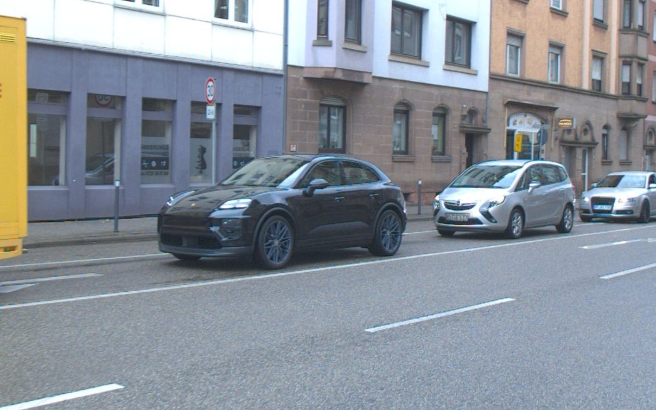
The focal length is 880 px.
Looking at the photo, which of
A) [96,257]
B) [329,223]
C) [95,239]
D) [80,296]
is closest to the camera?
[80,296]

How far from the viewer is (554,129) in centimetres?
4131

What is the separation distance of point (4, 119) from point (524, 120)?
31297mm

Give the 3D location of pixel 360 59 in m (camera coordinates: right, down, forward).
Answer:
(0.97, -4.21, 26.53)

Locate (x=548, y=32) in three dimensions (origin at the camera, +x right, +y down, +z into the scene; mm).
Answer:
(10082, -7542, 40362)

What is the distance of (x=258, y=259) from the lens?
1221 cm

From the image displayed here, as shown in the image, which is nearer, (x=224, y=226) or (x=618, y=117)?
(x=224, y=226)

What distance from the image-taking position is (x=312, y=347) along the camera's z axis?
7.38 metres

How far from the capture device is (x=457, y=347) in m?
7.78

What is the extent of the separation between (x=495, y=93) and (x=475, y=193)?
17283 mm

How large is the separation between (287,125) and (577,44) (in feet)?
70.4

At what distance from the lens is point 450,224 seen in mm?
18829

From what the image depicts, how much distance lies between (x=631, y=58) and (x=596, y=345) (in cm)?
4081

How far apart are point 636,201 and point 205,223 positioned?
1672 centimetres

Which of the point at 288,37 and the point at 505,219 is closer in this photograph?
the point at 505,219

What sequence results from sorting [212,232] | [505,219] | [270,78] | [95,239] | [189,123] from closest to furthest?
[212,232]
[95,239]
[505,219]
[189,123]
[270,78]

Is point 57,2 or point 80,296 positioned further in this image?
point 57,2

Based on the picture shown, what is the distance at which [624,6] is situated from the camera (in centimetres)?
4575

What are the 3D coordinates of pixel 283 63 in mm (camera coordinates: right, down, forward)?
(-1260, -3813, 24616)

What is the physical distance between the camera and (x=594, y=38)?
43.1 meters

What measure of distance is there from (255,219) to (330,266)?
1.59 metres

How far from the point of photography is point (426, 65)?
30.8m

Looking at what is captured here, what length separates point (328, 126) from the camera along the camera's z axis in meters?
27.1
